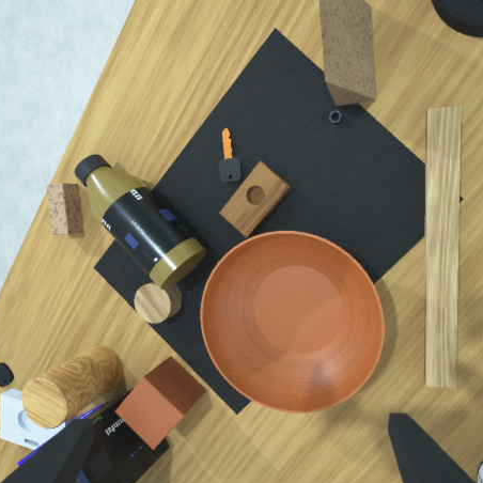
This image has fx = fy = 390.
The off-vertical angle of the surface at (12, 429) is 90°.
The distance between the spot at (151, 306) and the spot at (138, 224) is 3.4 in.
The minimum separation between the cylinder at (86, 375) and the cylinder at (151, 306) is 2.7 in.
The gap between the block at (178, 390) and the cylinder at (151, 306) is 1.6 in.
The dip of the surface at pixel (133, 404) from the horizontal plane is 0°.
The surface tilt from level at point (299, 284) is 0°.
